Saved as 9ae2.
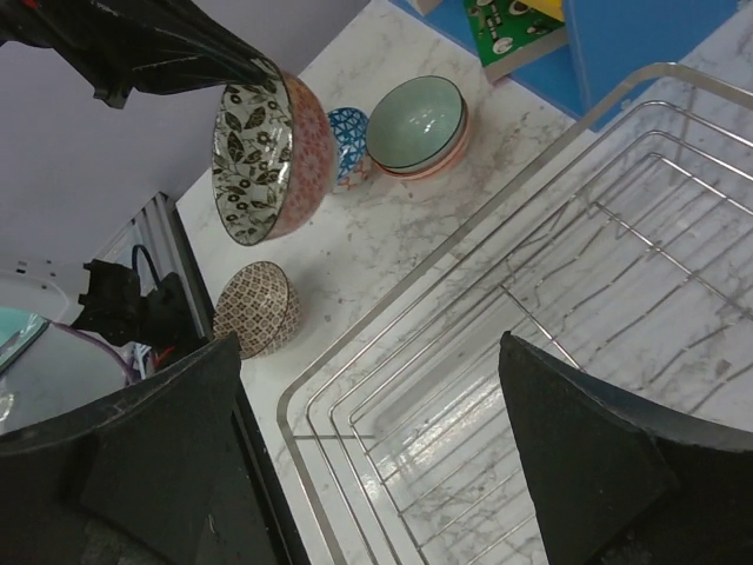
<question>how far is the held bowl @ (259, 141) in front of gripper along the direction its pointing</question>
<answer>8.0 in</answer>
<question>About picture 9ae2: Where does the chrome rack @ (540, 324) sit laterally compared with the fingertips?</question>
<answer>5.9 in right</answer>
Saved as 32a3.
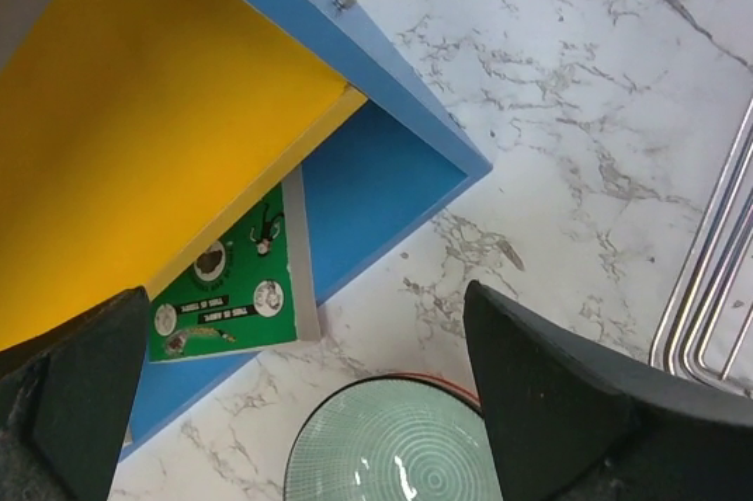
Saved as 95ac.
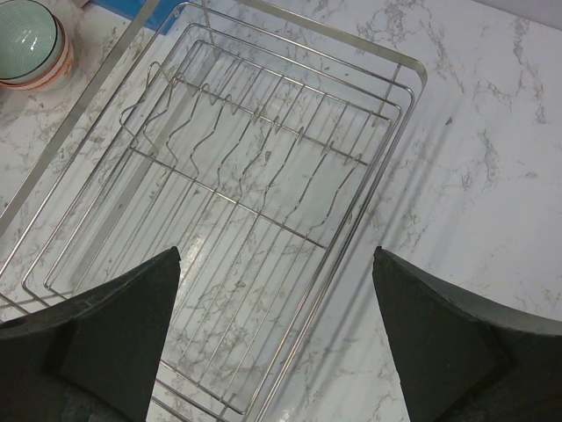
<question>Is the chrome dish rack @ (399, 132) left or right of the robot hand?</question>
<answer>Right</answer>
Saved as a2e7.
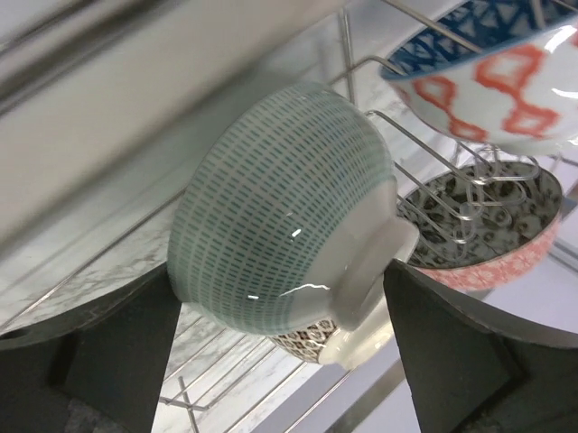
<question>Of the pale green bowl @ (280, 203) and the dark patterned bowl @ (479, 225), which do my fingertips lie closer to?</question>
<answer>The pale green bowl</answer>
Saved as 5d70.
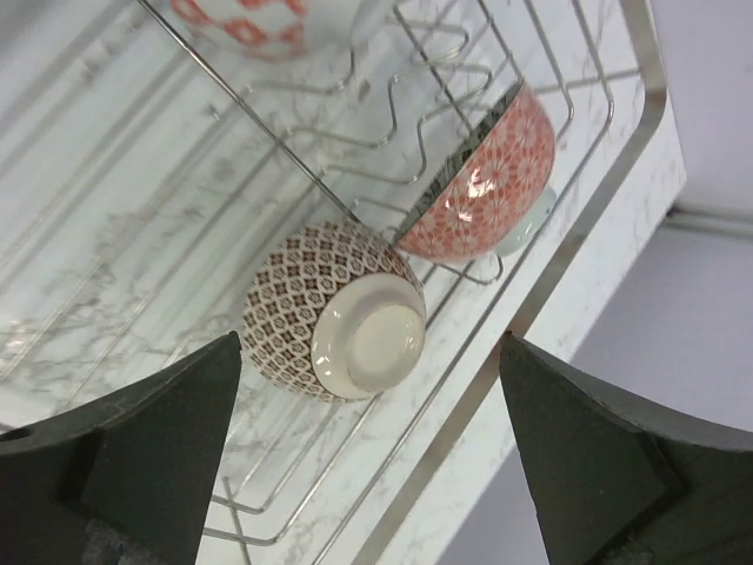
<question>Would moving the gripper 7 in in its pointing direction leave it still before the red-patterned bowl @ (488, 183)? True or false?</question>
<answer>False</answer>
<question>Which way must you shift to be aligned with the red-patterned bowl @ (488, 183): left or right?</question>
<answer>Right</answer>
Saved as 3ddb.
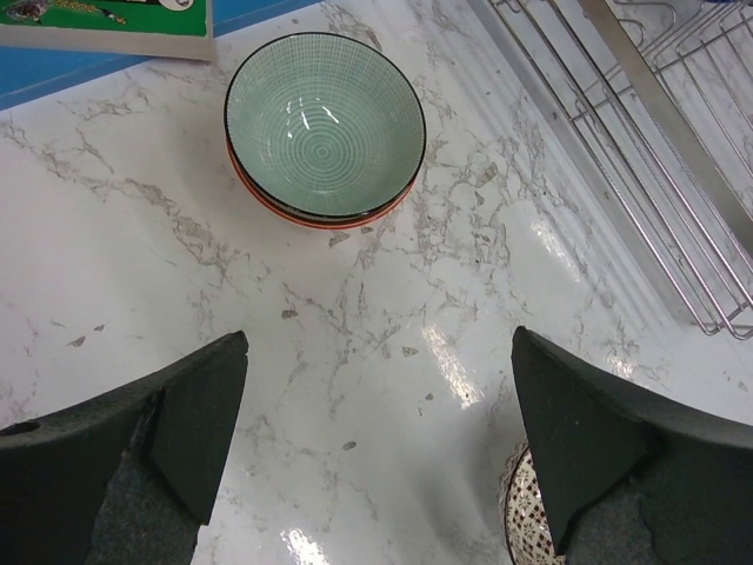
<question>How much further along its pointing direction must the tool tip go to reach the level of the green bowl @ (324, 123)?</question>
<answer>7.5 in</answer>
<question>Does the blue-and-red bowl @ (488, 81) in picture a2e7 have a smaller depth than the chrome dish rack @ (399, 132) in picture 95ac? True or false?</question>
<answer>True</answer>
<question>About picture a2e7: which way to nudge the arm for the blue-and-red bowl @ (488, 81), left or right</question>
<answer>Right</answer>
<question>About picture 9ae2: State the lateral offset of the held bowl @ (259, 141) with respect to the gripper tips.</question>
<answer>3.0 in left</answer>
